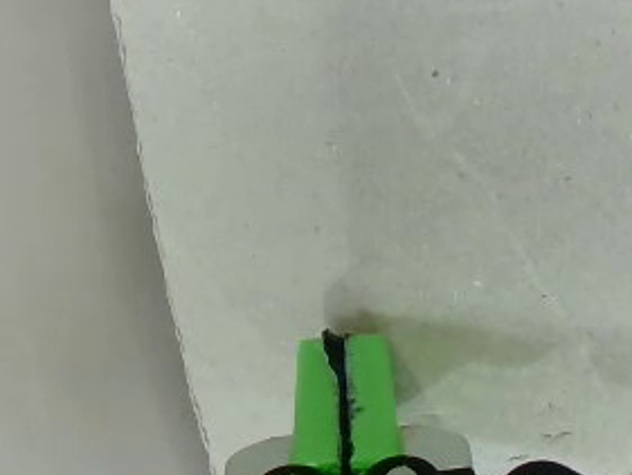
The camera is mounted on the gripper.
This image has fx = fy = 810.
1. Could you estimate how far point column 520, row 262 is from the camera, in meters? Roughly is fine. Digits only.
0.15
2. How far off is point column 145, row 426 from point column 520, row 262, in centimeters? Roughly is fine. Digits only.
15
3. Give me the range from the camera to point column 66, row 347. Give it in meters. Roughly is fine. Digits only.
0.24
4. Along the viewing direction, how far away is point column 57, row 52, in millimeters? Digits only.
205
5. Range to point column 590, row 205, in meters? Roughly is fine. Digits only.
0.14
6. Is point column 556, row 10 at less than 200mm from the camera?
Yes
